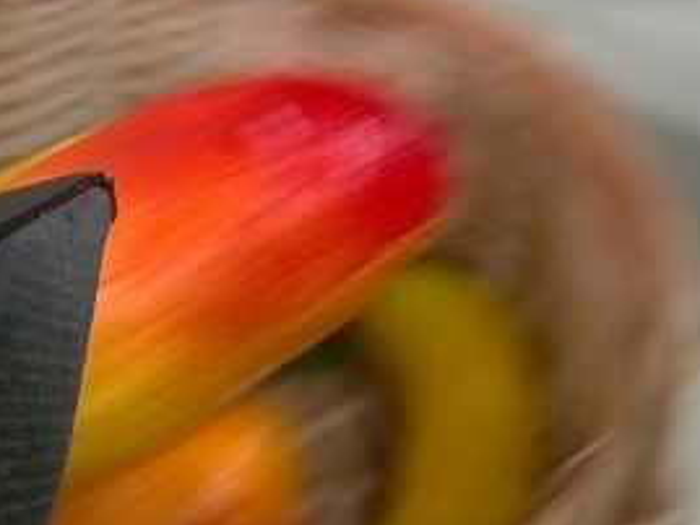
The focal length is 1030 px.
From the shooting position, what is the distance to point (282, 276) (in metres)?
0.181

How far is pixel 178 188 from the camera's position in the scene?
0.177 m

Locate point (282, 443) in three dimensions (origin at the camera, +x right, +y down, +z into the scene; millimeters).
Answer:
(-13, 34, 198)

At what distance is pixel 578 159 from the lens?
0.191 m

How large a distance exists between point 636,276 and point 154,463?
0.290 ft

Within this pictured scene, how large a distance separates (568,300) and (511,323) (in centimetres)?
1.9

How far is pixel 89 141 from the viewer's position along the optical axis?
0.192 m

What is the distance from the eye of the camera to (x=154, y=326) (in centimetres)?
17.2

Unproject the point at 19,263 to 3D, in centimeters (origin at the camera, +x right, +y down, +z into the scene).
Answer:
(-2.6, 0.0, 8.1)

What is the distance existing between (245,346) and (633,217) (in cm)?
7.0

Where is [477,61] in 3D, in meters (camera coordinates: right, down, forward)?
(0.027, -0.043, 0.214)

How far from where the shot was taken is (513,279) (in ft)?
0.728

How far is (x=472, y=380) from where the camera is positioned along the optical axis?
0.207 m

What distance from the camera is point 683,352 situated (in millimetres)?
150

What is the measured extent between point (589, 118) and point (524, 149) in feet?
0.069

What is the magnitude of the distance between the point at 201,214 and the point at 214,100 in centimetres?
2.6

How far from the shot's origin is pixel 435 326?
21.8cm

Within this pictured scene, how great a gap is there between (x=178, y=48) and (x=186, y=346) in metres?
0.100
